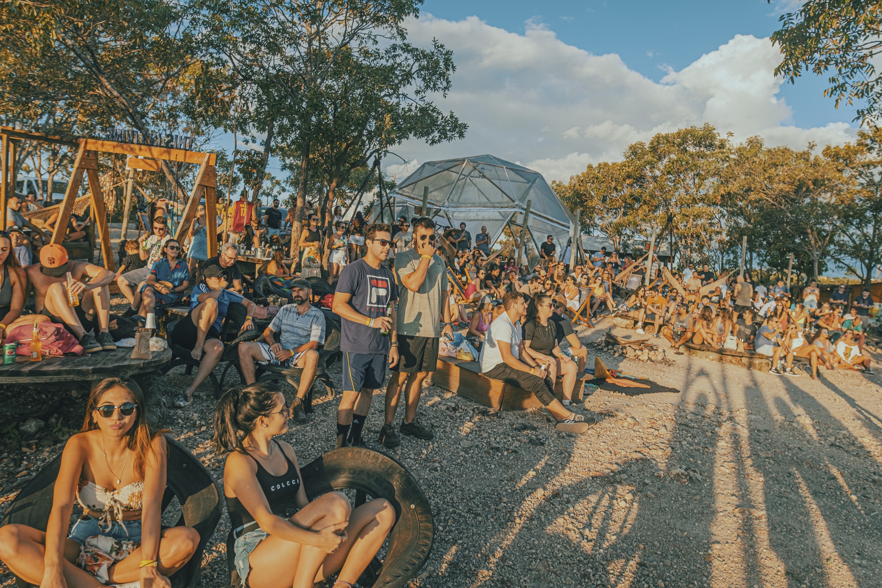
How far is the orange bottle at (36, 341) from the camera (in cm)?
352.7
